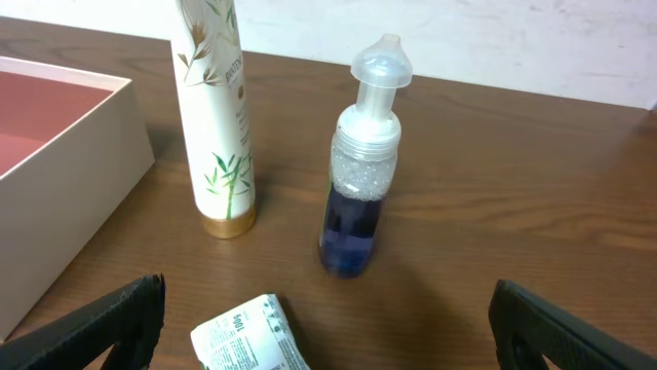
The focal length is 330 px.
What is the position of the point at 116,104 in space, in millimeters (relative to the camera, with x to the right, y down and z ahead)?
(-176, -67, 278)

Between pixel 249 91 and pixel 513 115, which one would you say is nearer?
pixel 249 91

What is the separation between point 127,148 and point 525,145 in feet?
1.577

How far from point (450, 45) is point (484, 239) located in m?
0.375

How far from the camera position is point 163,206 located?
30.7 cm

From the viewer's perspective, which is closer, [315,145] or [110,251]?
[110,251]

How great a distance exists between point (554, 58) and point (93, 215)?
2.242 feet

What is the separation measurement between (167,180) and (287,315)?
0.608 feet

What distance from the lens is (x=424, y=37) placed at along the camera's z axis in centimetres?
55.0

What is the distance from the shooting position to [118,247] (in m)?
0.269

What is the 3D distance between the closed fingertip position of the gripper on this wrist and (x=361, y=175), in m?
0.119

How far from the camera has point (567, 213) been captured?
14.14 inches

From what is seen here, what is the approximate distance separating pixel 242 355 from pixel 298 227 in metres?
0.131

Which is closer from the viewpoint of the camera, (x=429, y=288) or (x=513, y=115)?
(x=429, y=288)

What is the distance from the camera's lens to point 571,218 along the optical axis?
1.163 ft

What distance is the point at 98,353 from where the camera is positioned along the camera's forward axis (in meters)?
0.071

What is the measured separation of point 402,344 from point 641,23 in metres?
0.625

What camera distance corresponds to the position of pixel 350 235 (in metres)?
0.237

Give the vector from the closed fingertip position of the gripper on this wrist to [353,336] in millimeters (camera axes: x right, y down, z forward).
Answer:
(20, 74, 142)

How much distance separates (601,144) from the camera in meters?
0.479

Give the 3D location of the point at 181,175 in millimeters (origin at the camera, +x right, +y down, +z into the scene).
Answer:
(-147, -9, 339)

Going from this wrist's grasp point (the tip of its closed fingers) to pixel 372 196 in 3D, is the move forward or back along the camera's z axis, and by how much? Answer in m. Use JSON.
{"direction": "forward", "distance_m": 0.118}

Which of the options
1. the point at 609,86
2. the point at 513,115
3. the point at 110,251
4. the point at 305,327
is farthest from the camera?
the point at 609,86

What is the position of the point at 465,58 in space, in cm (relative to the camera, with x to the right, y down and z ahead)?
(23.9, -21.4, 56.6)

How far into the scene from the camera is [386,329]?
244 mm

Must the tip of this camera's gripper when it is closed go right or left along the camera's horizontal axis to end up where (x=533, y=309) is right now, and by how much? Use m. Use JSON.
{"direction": "right", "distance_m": 0.048}

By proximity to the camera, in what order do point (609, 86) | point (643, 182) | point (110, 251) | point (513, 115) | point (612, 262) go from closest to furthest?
point (110, 251), point (612, 262), point (643, 182), point (513, 115), point (609, 86)
